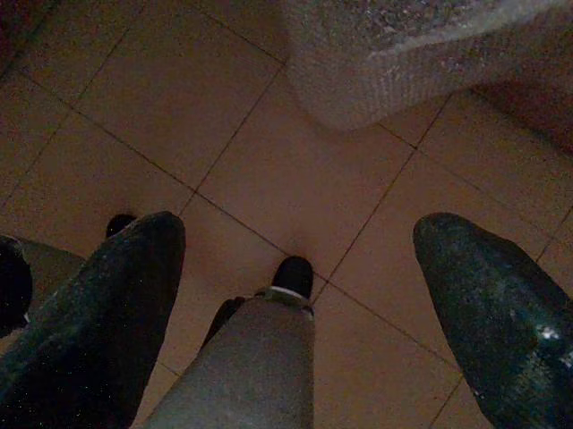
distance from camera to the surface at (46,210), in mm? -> 673mm
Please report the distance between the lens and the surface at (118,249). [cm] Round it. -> 7cm
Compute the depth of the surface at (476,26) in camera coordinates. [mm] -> 234mm
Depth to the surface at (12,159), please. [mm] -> 678mm
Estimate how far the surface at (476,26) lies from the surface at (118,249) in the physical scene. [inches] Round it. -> 10in
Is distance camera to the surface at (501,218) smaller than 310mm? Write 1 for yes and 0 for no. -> 0
